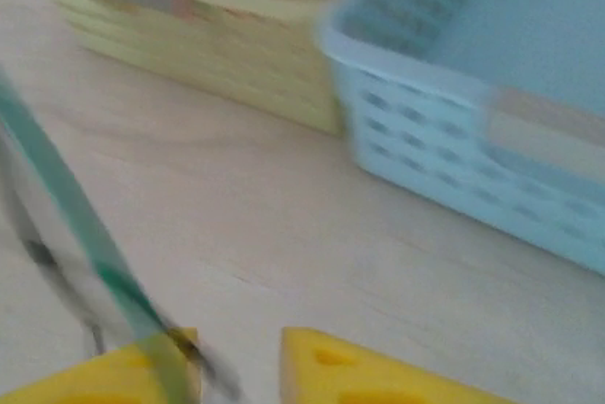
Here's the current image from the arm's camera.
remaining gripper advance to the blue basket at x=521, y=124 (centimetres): 7.6
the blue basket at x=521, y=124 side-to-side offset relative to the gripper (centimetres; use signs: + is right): 7.8
